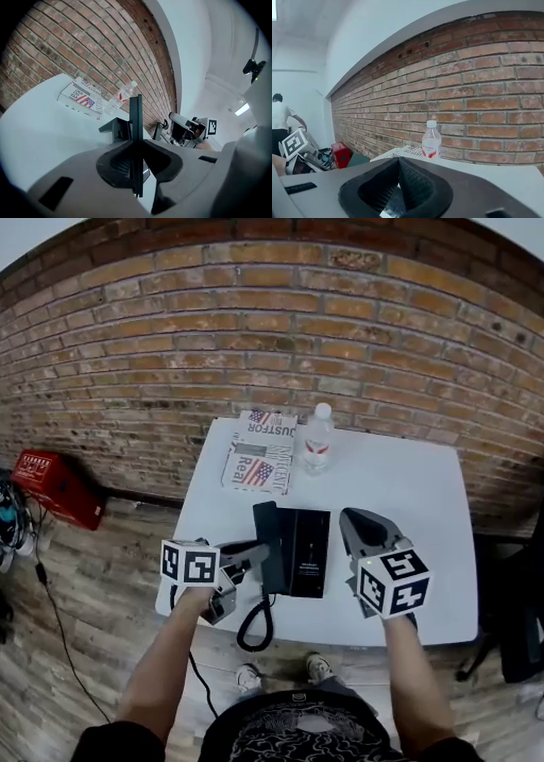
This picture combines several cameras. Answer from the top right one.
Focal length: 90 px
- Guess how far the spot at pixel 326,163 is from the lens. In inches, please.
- About 50.2 inches.
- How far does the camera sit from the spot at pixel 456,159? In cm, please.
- About 41.0 centimeters.
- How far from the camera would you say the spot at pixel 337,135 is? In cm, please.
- About 168.4 centimeters.
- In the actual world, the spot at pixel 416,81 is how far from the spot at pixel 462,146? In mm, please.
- About 416 millimeters.
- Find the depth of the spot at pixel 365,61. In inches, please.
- About 26.7 inches.
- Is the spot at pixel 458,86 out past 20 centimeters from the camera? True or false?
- True.
